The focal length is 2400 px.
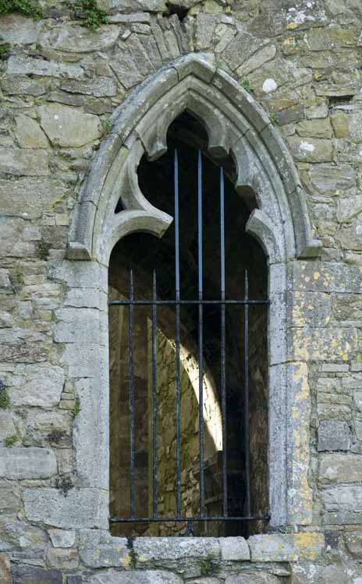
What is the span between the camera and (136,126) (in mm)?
13477

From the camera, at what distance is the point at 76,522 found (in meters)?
12.6

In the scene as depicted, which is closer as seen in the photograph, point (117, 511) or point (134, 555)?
point (134, 555)

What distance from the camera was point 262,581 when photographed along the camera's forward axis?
41.7 ft

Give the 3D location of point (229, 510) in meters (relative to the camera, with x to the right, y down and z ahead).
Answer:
(0.35, 1.55, 17.02)

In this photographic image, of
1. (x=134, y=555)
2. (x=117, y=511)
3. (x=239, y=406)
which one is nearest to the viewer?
(x=134, y=555)

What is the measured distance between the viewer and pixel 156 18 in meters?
13.8

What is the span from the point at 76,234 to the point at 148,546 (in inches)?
70.2

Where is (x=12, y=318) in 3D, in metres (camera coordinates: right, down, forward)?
(-0.92, 0.15, 13.02)

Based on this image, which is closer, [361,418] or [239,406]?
[361,418]

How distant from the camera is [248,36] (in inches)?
549

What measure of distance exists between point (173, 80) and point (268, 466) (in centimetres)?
226

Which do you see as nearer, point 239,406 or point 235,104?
point 235,104

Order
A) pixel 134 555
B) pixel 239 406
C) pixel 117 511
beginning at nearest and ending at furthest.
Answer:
pixel 134 555 < pixel 239 406 < pixel 117 511

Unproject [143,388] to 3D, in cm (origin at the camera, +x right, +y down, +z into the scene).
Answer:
(-45, 116, 2873)

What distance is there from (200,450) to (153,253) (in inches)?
163

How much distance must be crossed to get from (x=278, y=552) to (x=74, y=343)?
1574 millimetres

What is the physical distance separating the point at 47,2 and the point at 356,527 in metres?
3.47

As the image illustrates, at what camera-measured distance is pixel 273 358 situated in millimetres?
13461

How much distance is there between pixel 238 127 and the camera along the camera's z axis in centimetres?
1380

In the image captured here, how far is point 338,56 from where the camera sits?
13984 millimetres

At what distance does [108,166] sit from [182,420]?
10979 mm

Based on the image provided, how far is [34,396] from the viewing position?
12859 millimetres
